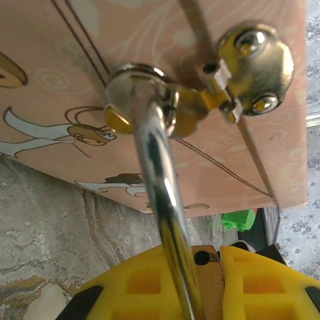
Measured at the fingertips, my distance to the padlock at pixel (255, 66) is 2.8 in.
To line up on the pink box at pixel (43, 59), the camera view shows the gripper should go up.
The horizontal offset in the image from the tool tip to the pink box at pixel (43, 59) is 1.1 in left.
